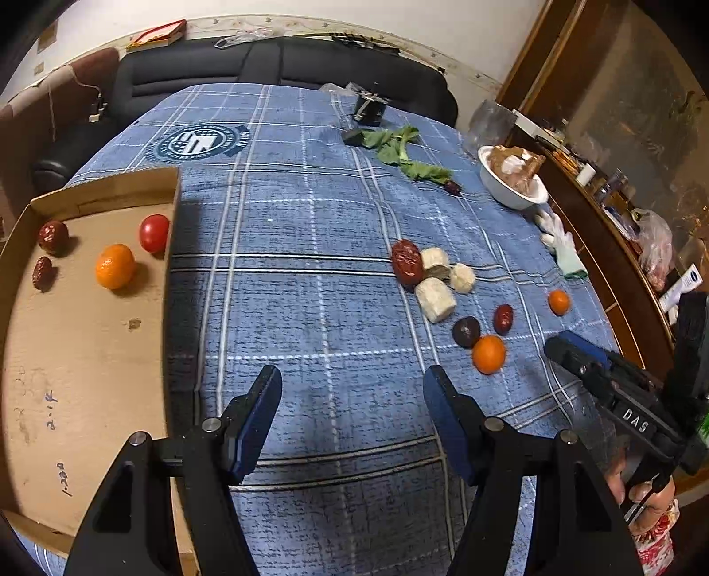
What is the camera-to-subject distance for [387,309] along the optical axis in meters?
0.22

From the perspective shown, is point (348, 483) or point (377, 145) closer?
point (348, 483)

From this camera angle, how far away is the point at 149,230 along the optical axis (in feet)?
0.53

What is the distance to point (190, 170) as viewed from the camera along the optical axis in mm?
249

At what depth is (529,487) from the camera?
151mm

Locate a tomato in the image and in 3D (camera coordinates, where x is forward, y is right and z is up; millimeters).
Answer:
(154, 233), at (164, -152, 50)

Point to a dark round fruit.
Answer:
[466,331]

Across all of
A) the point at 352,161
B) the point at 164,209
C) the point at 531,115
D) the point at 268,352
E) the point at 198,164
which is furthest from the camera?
the point at 531,115

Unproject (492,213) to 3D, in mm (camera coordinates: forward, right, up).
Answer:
(359, 211, 128)

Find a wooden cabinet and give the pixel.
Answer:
[621, 288]

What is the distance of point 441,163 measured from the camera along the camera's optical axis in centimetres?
42.0

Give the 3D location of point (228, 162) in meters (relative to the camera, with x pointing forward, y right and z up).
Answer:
(0.273, -0.149, 0.163)

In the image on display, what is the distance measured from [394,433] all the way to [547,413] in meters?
0.17

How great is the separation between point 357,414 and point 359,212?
0.19m

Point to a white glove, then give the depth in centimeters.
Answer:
(561, 244), 35.6 centimeters

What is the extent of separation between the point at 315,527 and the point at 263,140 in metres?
0.42

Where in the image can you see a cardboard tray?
[89,355]

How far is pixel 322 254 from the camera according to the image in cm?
23.0

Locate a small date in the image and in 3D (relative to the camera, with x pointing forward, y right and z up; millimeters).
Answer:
(503, 318), at (227, 141, -19)

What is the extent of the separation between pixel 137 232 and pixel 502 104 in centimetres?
155.6

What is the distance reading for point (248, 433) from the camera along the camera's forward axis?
7.4cm

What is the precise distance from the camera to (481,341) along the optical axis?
20.3 centimetres

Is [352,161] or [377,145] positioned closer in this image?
[352,161]
